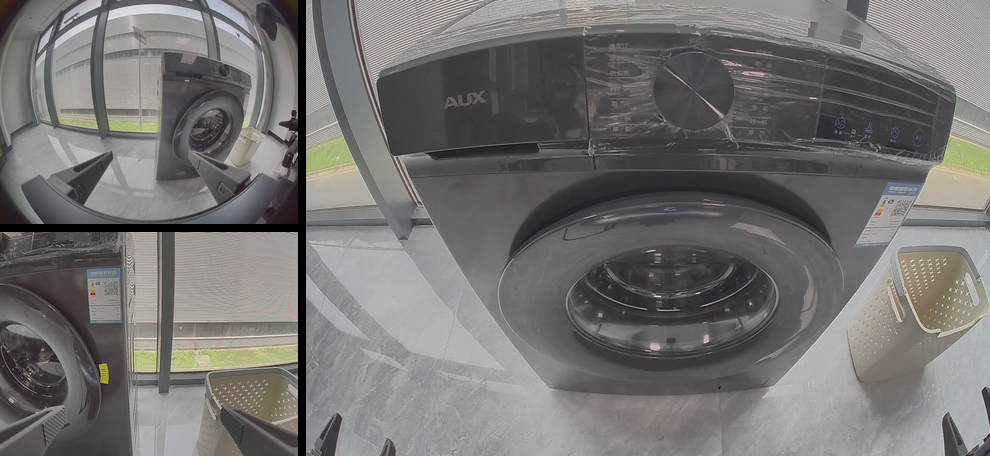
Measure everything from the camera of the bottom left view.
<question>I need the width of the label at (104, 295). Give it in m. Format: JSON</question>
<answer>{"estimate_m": 0.065}</answer>
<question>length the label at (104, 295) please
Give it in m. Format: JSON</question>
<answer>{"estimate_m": 0.110}</answer>
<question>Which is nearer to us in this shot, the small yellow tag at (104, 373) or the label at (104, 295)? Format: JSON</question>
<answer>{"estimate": "label"}</answer>
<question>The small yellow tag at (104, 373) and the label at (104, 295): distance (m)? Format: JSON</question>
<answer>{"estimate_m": 0.177}</answer>
